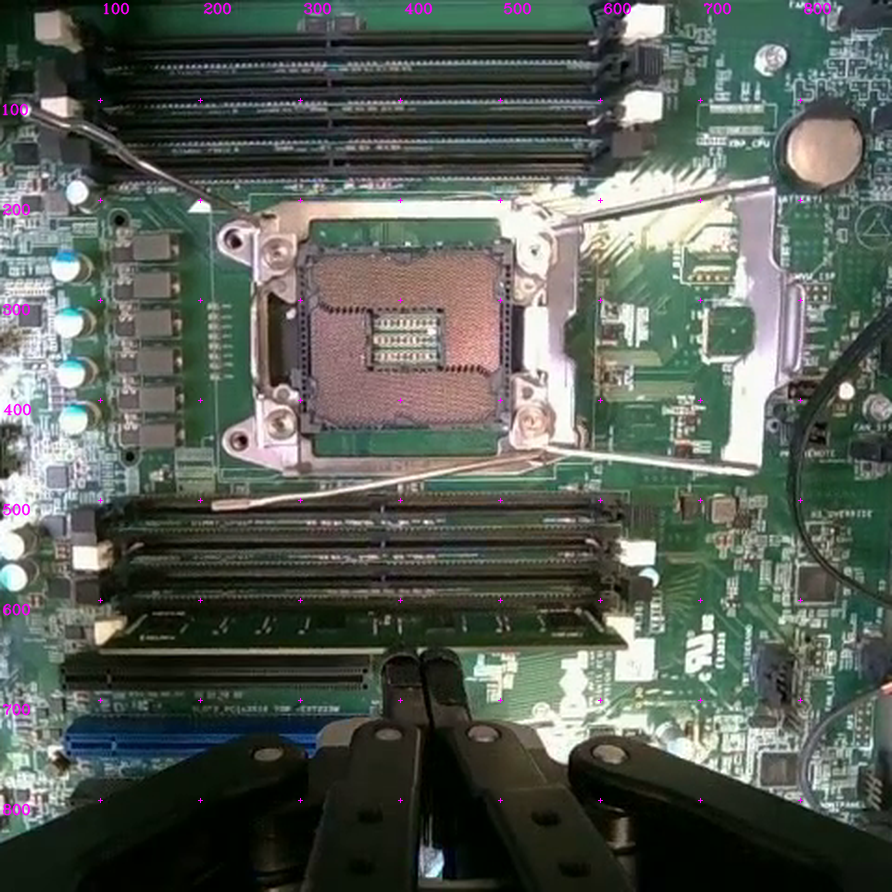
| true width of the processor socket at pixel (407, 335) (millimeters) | 84 |
